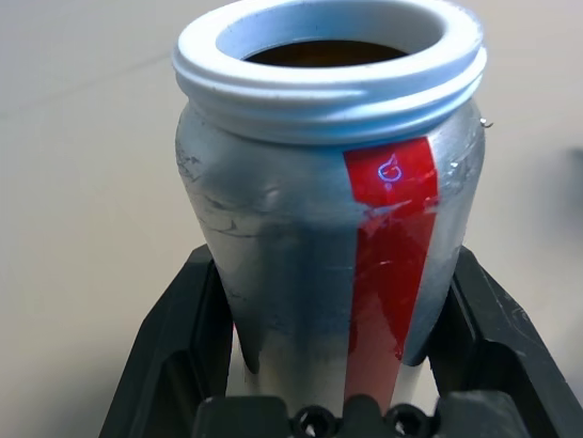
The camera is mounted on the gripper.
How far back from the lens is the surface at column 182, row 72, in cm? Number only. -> 7
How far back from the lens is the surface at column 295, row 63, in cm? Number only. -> 9
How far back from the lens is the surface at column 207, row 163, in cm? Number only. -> 7
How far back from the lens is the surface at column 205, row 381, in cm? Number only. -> 8
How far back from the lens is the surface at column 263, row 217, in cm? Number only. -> 7
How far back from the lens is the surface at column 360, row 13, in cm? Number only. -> 8
